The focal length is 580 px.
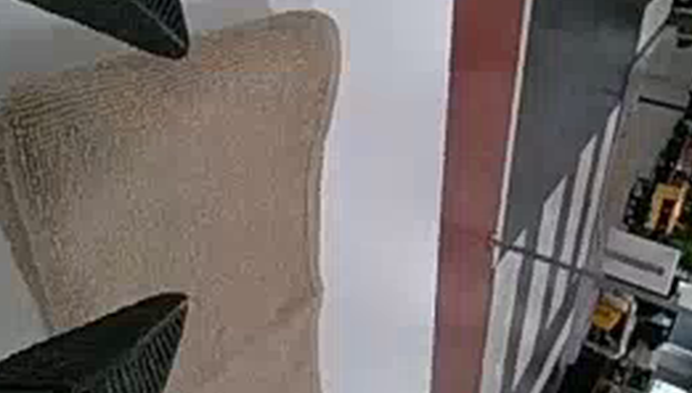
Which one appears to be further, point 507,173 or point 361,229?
point 507,173

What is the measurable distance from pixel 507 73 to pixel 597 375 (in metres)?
7.439

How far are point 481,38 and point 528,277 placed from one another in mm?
2842

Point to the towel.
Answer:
[200, 165]

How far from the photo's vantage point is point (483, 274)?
362.7 cm

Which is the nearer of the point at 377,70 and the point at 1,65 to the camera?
the point at 1,65

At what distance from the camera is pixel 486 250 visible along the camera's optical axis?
3.556 meters

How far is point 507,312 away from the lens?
175.97 inches

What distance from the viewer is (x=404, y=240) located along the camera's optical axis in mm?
528

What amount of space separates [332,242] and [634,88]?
687.4 centimetres

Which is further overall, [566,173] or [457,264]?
[566,173]

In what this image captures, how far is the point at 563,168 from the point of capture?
15.536 ft

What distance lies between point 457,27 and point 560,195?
305.7 centimetres

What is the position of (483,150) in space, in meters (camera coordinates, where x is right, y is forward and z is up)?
(0.728, 2.960, 0.244)

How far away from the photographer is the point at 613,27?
15.753ft

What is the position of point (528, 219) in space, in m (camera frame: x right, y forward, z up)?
(1.369, 4.184, -0.168)

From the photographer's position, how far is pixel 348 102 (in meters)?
0.393

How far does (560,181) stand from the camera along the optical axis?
4.758 m
